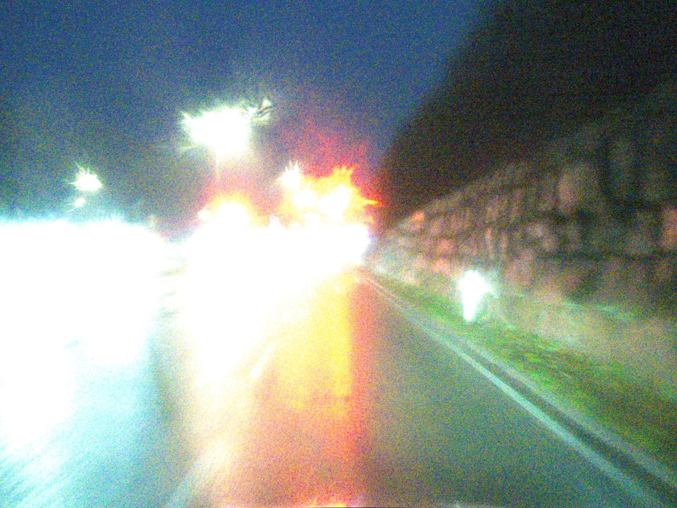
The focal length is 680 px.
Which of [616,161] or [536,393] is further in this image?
[616,161]

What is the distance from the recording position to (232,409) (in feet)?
22.1

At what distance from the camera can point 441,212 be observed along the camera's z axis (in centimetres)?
2264

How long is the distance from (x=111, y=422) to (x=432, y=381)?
12.3ft

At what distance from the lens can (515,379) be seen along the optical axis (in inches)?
323

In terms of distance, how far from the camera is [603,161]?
29.7 feet

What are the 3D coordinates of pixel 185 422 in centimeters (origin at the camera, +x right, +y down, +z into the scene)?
(-140, 147, 630)

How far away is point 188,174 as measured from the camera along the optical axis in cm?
2893

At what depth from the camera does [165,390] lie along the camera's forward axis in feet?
24.4

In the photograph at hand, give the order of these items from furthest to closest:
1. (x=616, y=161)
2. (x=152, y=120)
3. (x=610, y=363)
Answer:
(x=152, y=120) → (x=616, y=161) → (x=610, y=363)

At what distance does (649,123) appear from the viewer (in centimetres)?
820

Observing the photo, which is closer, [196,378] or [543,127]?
[196,378]

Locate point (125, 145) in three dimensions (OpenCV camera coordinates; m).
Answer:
(-8.75, -4.25, 28.27)

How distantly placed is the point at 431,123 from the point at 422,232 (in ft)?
28.1

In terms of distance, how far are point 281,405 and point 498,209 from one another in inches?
344

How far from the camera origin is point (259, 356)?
9820 millimetres

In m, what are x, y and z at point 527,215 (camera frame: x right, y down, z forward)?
(3.52, -0.68, 12.70)

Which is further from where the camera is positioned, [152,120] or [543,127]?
[152,120]

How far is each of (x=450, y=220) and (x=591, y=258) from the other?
10.8 metres

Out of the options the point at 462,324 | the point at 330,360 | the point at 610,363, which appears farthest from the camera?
the point at 462,324

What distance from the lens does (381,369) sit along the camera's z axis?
886 centimetres

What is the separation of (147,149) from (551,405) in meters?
24.4

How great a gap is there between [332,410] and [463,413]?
4.43ft
